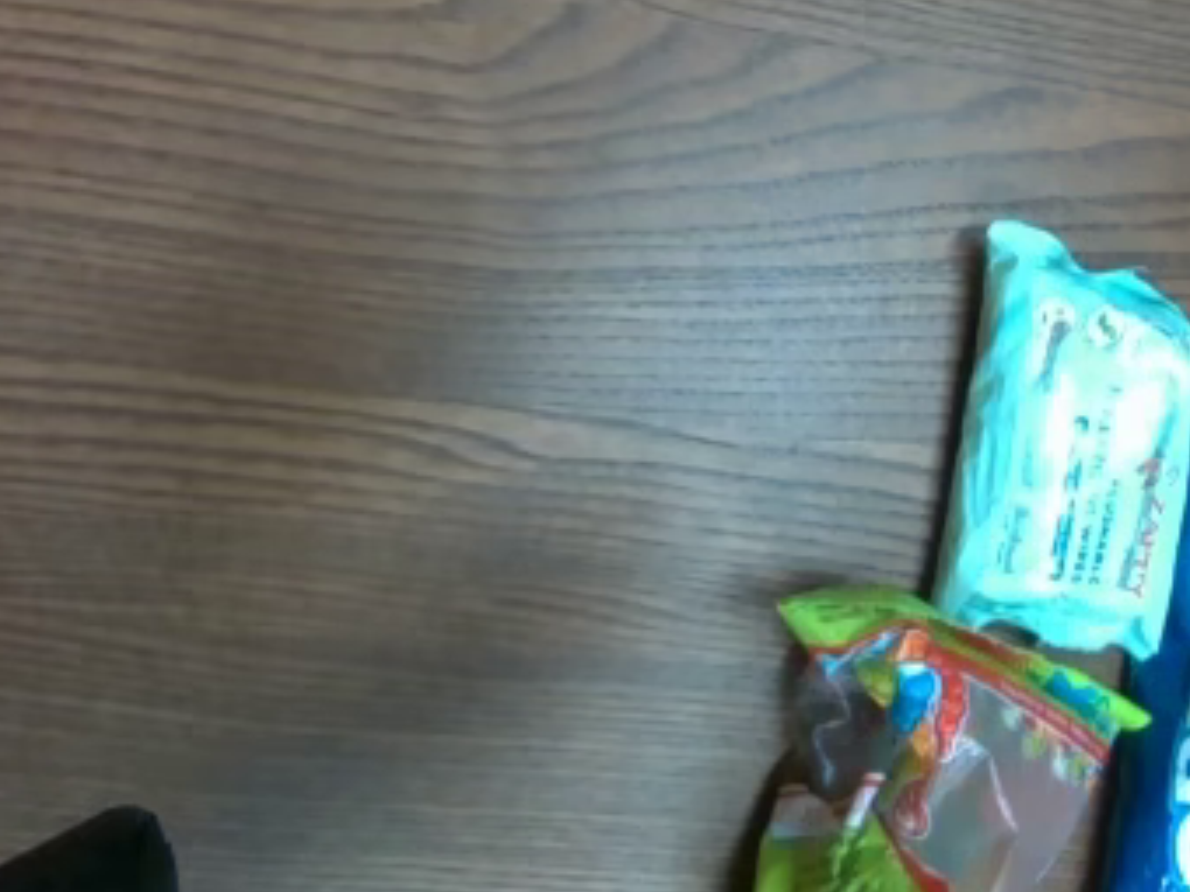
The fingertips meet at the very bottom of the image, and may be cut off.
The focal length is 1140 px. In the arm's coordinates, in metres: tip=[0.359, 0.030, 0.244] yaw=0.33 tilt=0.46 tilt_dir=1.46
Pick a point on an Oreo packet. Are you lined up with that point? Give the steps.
Oreo packet: pixel (1184, 876)
Where the gripper would land: (580, 554)
Offset right in the image ≈ 0.184 m
Offset up in the image ≈ -0.100 m
Image right, in the arm's axes = (cos(yaw), sin(yaw)) = (cos(0.33), sin(0.33)) = (0.946, 0.324)
Image up, in the arm's axes = (-sin(yaw), cos(yaw)) = (-0.324, 0.946)
Move = offset right × image right + offset up × image up = 0.184 × (0.946, 0.324) + (-0.100) × (-0.324, 0.946) = (0.206, -0.035) m
Target = tip + move = (0.359, 0.030) + (0.206, -0.035) = (0.565, -0.005) m
Distance to move = √(0.206² + (-0.035)²) = 0.209 m
Lined up (within 0.02 m)? 0.209 ≥ 0.02, so no
